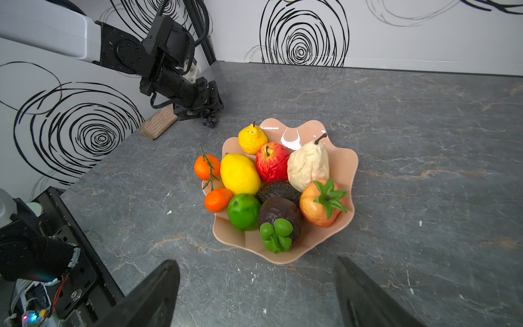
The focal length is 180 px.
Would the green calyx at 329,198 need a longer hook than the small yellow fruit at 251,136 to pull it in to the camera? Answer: no
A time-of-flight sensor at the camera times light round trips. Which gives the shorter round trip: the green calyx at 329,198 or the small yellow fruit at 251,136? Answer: the green calyx
